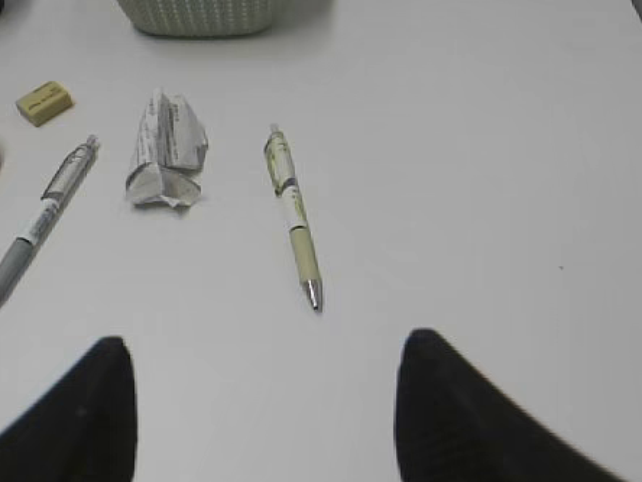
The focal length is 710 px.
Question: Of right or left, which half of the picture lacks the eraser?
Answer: right

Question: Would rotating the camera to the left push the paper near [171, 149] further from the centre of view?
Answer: no

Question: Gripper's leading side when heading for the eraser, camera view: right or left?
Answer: left

